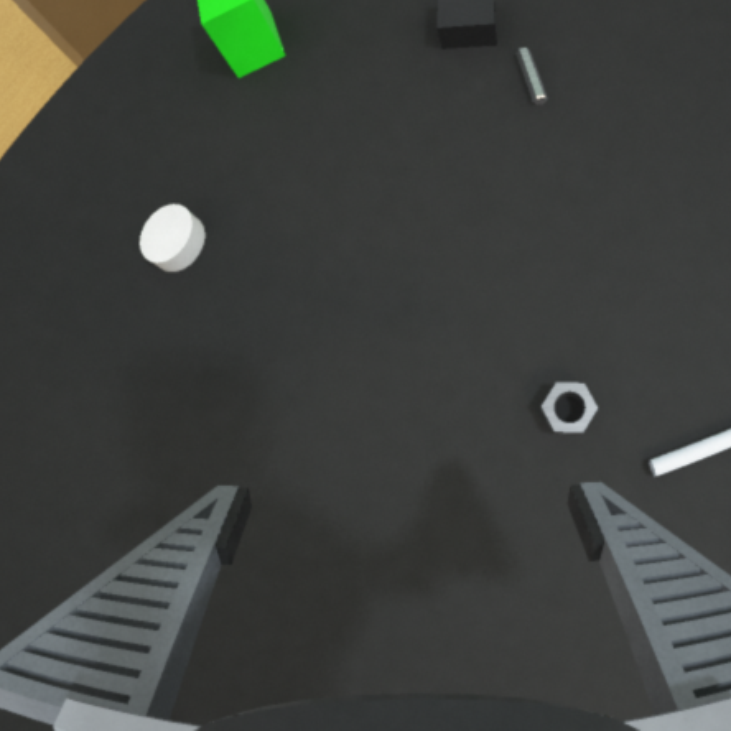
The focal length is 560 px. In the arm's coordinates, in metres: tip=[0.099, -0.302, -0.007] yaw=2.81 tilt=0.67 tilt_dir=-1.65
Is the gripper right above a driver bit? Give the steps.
Driver bit: at (532, 76)
Spot straight below the gripper: (452, 496)
Offset right in the image ≈ 0.040 m
Offset up in the image ≈ 0.165 m
Image right, in the arm's axes = (cos(yaw), sin(yaw)) = (cos(2.81), sin(2.81)) = (-0.946, 0.326)
Image up, in the arm's axes = (-sin(yaw), cos(yaw)) = (-0.326, -0.946)
Move = offset right * image right + offset up * image up = 0.040 * (-0.946, 0.326) + 0.165 * (-0.326, -0.946) = (-0.092, -0.143) m
New position = tip + move = (0.099, -0.302) + (-0.092, -0.143) = (0.007, -0.445) m
Length of the move = sqrt((-0.092)^2 + (-0.143)^2) = 0.170 m
Lined up (within 0.02 m)? 0.170 >= 0.02, so no
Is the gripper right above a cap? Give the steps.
Cap: at (172, 237)
Spot straight below the gripper: (452, 496)
Offset right in the image ≈ -0.115 m
Offset up in the image ≈ 0.102 m
Image right, in the arm's axes = (cos(yaw), sin(yaw)) = (cos(2.81), sin(2.81)) = (-0.946, 0.326)
Image up, in the arm's axes = (-sin(yaw), cos(yaw)) = (-0.326, -0.946)
Move = offset right * image right + offset up * image up = -0.115 * (-0.946, 0.326) + 0.102 * (-0.326, -0.946) = (0.076, -0.134) m
New position = tip + move = (0.099, -0.302) + (0.076, -0.134) = (0.175, -0.436) m
Length of the move = sqrt(0.076^2 + (-0.134)^2) = 0.154 m
Lined up (within 0.02 m)? 0.154 >= 0.02, so no
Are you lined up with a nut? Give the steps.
Nut: at (575, 392)
Spot straight below the gripper: (452, 496)
Offset right in the image ≈ 0.042 m
Offset up in the image ≈ 0.032 m
Image right, in the arm's axes = (cos(yaw), sin(yaw)) = (cos(2.81), sin(2.81)) = (-0.946, 0.326)
Image up, in the arm's axes = (-sin(yaw), cos(yaw)) = (-0.326, -0.946)
Move = offset right * image right + offset up * image up = 0.042 * (-0.946, 0.326) + 0.032 * (-0.326, -0.946) = (-0.050, -0.017) m
New position = tip + move = (0.099, -0.302) + (-0.050, -0.017) = (0.049, -0.319) m
Length of the move = sqrt((-0.050)^2 + (-0.017)^2) = 0.053 m
Lined up (within 0.02 m)? 0.053 >= 0.02, so no
